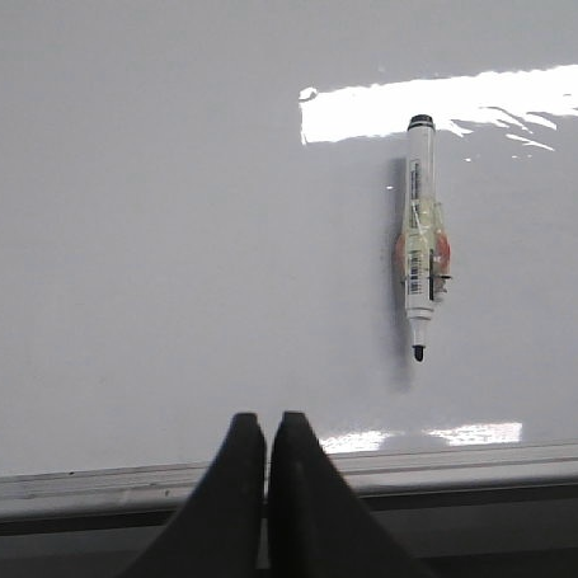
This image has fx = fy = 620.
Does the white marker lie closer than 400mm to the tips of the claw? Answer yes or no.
Yes
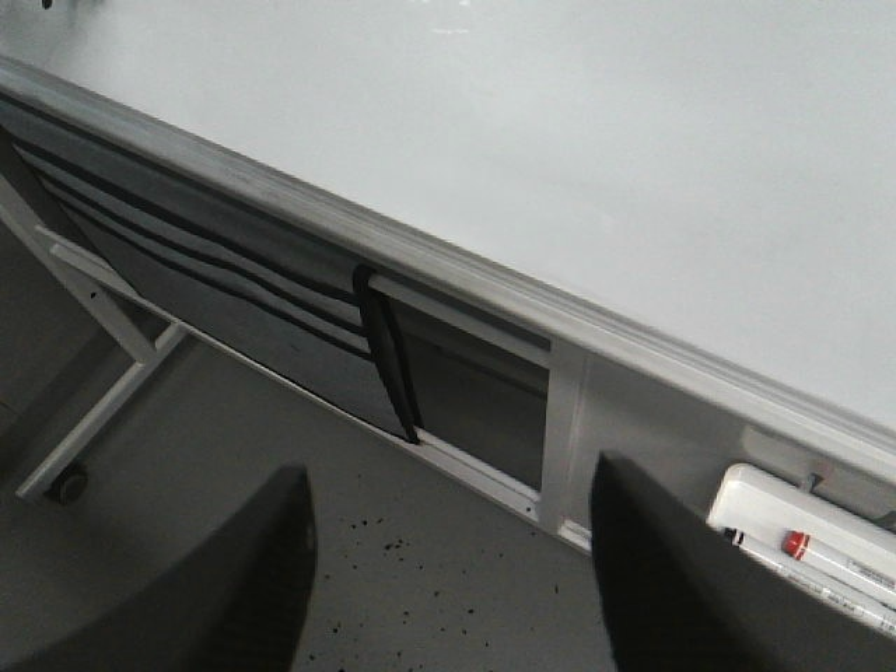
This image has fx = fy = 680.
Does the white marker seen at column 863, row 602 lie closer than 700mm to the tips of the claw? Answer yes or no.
Yes
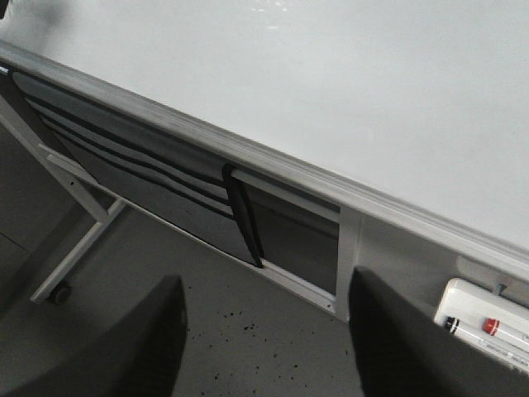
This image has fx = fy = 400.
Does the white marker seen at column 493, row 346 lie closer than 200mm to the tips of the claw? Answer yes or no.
No
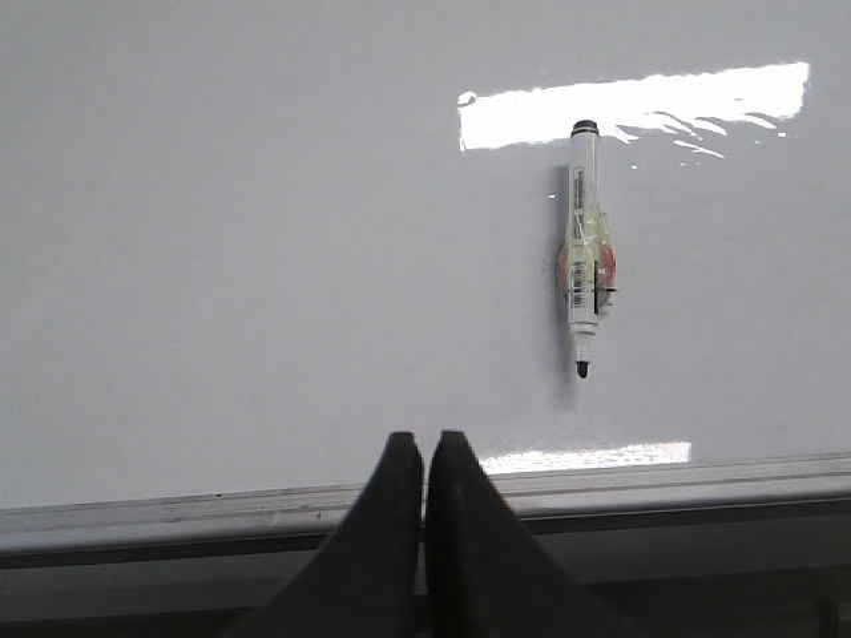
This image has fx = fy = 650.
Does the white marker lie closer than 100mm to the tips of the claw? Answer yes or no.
No
